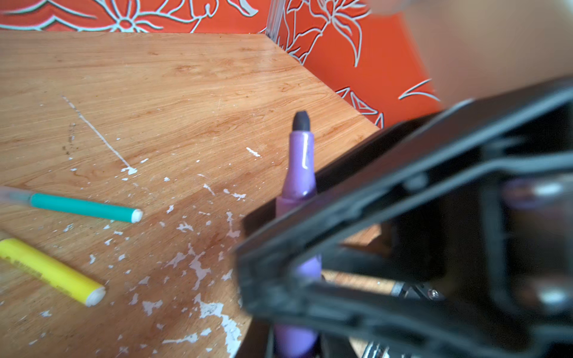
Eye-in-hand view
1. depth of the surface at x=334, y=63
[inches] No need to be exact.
26 in
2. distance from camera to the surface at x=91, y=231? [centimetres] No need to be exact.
22 cm
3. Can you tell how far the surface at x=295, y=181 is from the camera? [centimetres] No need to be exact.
6 cm
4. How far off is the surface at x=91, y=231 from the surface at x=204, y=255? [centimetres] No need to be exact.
12 cm
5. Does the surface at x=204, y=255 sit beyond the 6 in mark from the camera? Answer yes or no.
yes
